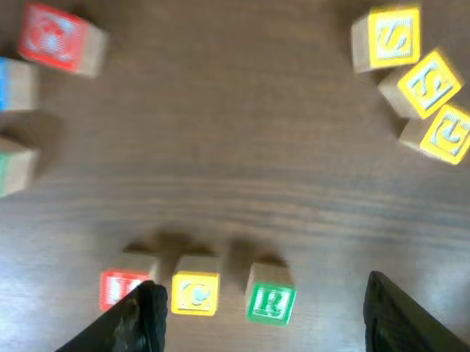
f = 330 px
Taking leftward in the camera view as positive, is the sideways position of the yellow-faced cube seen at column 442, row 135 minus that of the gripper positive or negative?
negative
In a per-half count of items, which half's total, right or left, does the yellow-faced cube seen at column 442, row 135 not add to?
left
